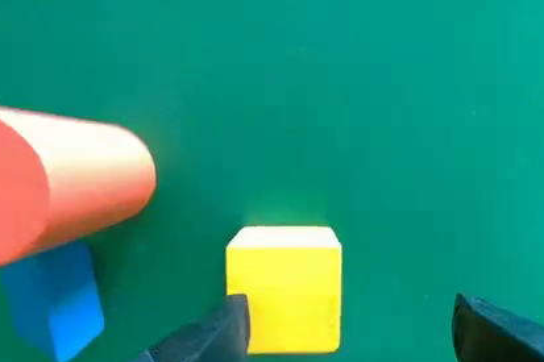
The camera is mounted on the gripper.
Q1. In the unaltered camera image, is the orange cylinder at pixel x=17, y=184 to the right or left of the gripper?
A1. Left.

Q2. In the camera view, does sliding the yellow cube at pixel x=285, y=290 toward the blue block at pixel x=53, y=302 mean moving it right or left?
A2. Left.

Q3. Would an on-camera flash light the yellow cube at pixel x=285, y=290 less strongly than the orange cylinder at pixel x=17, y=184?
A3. Yes.

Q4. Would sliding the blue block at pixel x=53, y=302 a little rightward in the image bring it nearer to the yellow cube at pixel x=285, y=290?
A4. Yes.

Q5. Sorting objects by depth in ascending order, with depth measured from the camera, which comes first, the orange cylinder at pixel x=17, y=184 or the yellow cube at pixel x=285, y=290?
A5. The orange cylinder.

